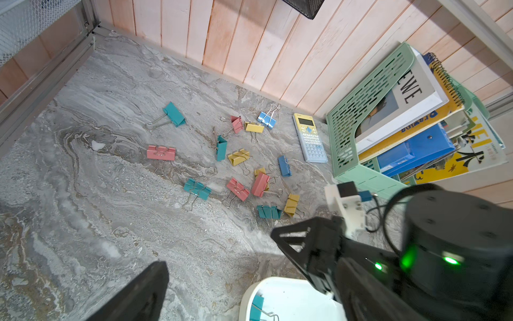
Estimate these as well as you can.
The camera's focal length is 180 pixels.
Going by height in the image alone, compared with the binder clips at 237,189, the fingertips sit lower.
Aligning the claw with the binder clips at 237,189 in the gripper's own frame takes 3 centimeters left and 14 centimeters down.
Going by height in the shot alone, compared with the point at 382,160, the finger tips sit lower.
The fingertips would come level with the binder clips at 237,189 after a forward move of 27 centimeters.
